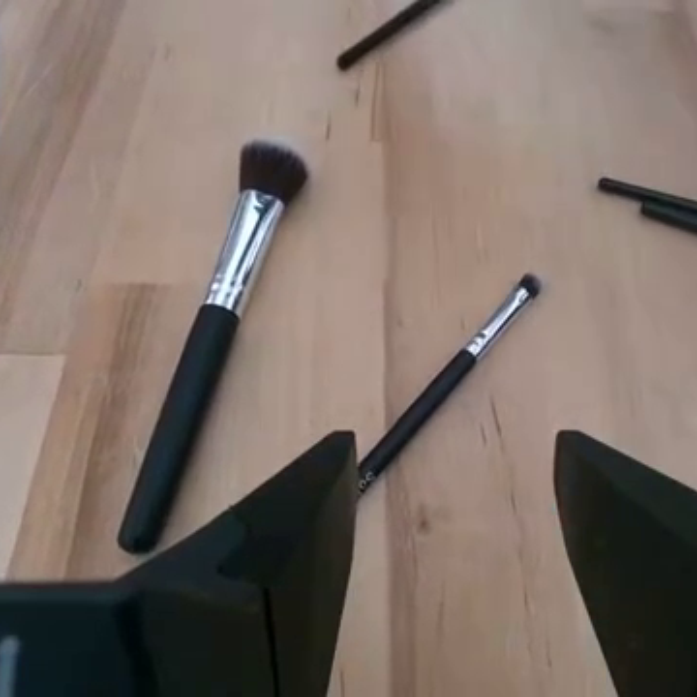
To be in line with the silver ferrule near [256, 213], the fingertips should slide 5.7 cm to the left.
To be in line with the thin brush handle near [206, 355], the fingertips should slide 6.4 cm to the left.
To be in line with the thin dark-handled makeup brush near [273, 171], the fingertips should slide 5.3 cm to the left.
The thin brush handle near [206, 355] is at a depth of 17.3 cm.
In the gripper's frame, the silver ferrule near [256, 213] sits relative to its pointing line, up or down, at 3.0 cm up.
The distance from the camera to the silver ferrule near [256, 213] comes out to 20.1 cm.
